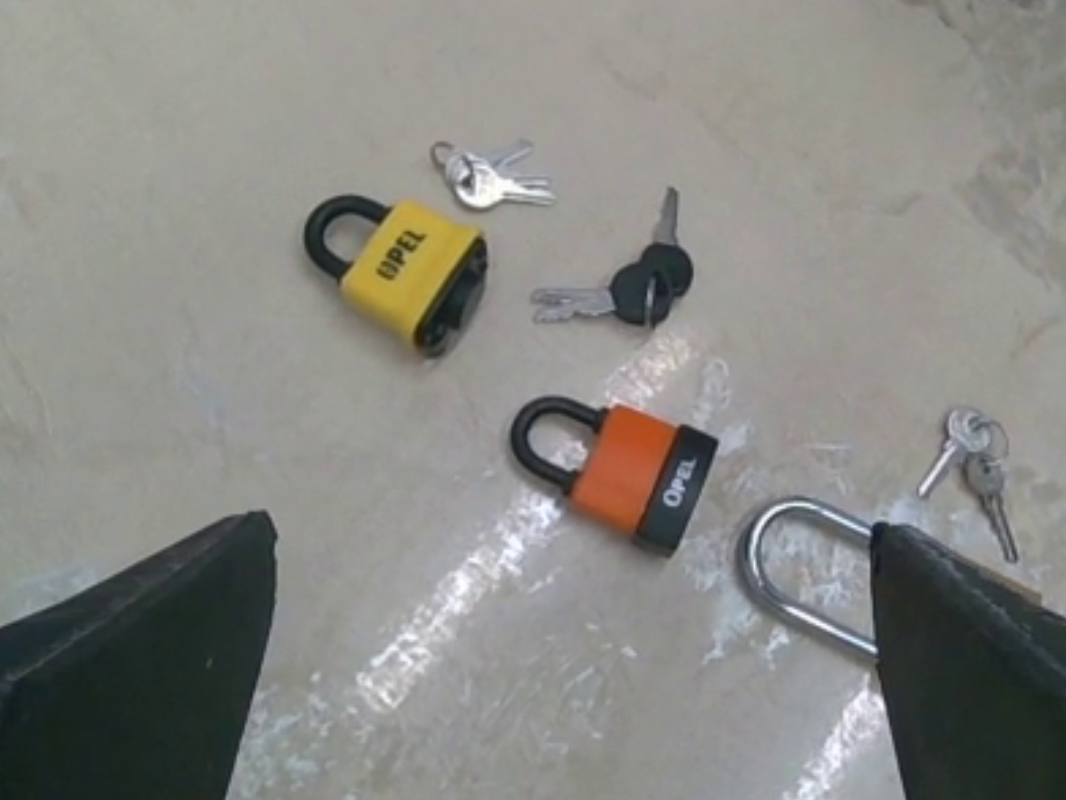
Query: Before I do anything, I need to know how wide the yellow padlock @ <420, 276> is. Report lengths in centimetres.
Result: ~4.4 centimetres.
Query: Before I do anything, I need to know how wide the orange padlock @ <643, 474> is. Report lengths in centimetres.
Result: ~4.0 centimetres.
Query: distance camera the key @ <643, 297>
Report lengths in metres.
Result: ~0.409 metres.
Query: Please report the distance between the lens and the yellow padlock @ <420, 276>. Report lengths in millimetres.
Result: ~379 millimetres.
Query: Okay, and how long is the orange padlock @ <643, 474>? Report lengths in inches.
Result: ~2.8 inches.
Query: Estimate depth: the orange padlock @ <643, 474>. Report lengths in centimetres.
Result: ~37.6 centimetres.
